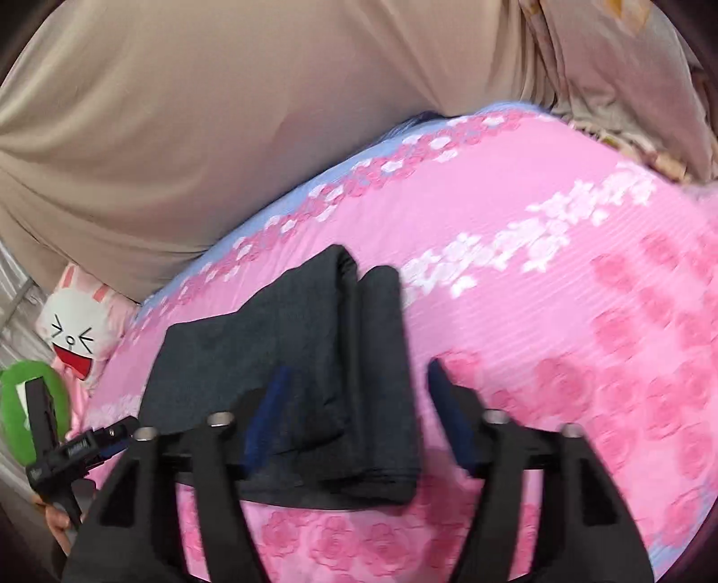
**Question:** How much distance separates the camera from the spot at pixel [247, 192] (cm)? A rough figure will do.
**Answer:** 51 centimeters

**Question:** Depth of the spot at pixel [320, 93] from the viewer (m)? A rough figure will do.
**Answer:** 0.38 meters

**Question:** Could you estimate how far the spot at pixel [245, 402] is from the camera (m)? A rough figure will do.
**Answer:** 0.09 meters

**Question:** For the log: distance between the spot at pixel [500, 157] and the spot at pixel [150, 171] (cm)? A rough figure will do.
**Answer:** 60 centimeters

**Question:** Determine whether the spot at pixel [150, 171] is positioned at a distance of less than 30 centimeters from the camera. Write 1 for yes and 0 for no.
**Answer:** 0

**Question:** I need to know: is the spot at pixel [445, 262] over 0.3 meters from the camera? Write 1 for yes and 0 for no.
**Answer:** 0

